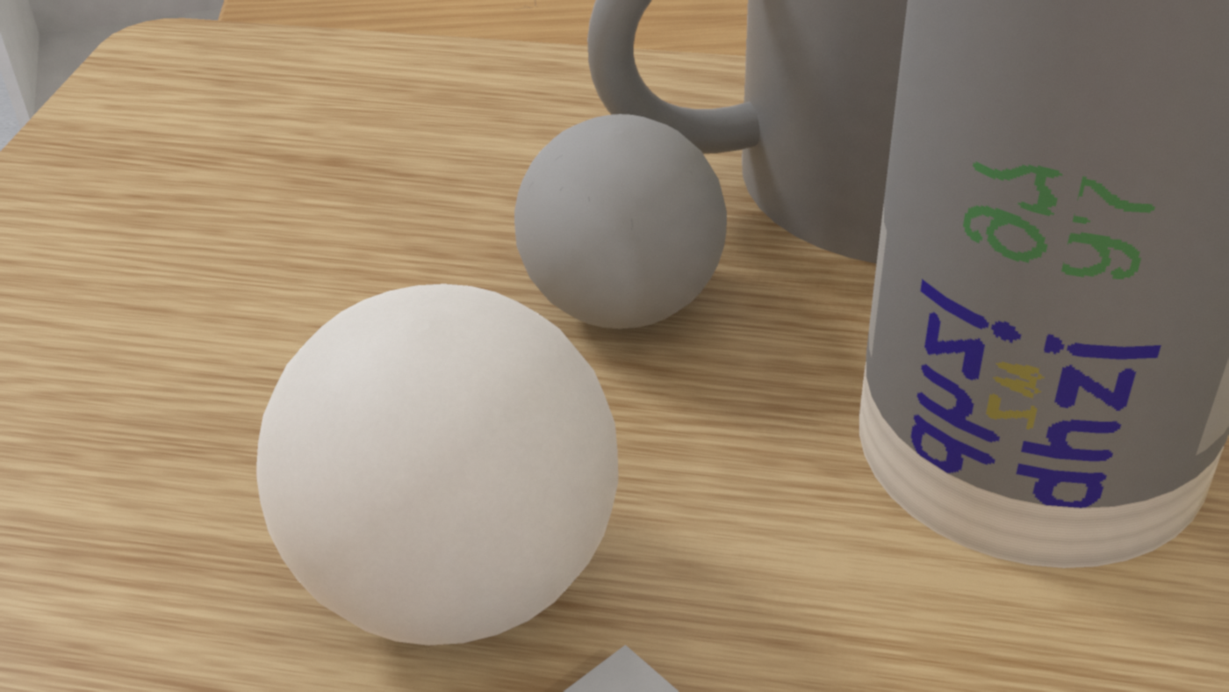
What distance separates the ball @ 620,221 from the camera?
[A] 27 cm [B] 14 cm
A
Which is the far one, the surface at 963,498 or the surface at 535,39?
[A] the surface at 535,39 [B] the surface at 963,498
A
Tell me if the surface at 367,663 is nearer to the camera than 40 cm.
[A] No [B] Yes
B
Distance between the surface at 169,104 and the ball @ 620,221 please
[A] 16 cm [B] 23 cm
A
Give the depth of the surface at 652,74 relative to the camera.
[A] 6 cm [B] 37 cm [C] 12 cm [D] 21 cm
B
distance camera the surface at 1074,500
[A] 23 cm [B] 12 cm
A
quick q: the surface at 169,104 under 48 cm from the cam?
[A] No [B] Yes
B
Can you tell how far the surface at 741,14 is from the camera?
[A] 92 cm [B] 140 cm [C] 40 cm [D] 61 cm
C
